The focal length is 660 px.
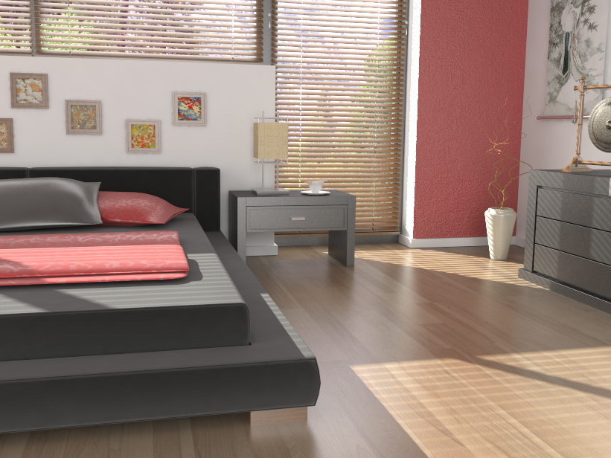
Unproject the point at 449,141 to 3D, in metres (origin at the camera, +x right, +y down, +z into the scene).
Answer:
(0.99, -0.60, 4.55)

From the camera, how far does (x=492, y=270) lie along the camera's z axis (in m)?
3.89

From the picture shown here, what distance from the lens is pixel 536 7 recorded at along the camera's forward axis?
14.6ft

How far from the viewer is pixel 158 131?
3973 millimetres

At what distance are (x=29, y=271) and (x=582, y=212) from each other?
247cm

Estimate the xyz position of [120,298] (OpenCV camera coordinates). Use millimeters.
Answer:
(-538, 202, 1928)

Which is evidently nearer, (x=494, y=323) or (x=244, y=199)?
(x=494, y=323)

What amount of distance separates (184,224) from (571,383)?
6.60 feet

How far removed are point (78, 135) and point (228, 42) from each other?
1138 millimetres

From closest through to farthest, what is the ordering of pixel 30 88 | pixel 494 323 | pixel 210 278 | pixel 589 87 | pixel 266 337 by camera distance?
pixel 266 337 → pixel 210 278 → pixel 494 323 → pixel 589 87 → pixel 30 88

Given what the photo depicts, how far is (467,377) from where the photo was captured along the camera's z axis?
2.19 m

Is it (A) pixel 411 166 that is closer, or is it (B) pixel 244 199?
(B) pixel 244 199

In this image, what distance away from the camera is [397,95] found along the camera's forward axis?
460 cm

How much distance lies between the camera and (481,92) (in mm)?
4554

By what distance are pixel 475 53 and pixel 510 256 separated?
55.4 inches

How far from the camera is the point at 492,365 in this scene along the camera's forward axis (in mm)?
2307

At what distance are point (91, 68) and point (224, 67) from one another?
0.78 meters

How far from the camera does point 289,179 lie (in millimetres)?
4517

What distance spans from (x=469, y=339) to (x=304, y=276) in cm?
126

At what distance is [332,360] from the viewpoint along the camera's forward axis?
233 cm

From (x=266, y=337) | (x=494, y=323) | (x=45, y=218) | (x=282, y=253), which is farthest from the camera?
(x=282, y=253)

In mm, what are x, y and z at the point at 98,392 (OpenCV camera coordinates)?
(-522, 413, 1674)

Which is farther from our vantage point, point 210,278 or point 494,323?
point 494,323
